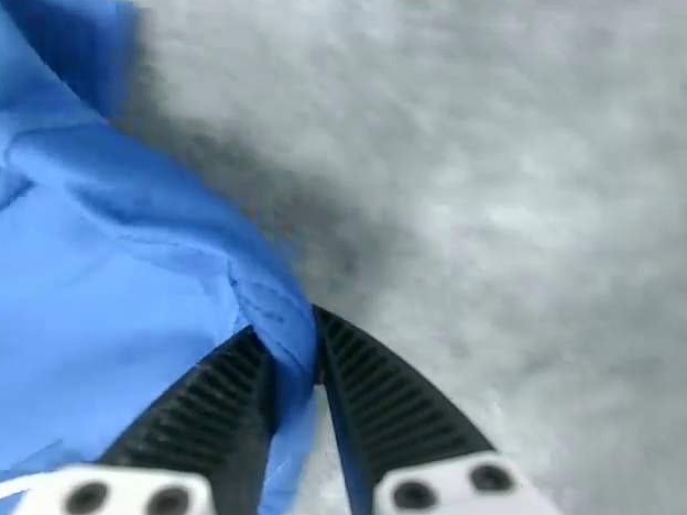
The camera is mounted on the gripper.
The camera sees the blue shirt at x=112, y=269 at a depth of 5.8 in.
The camera is separated from pixel x=623, y=47 by 5.1 in.
The camera is separated from pixel x=85, y=19 by 4.9 in.
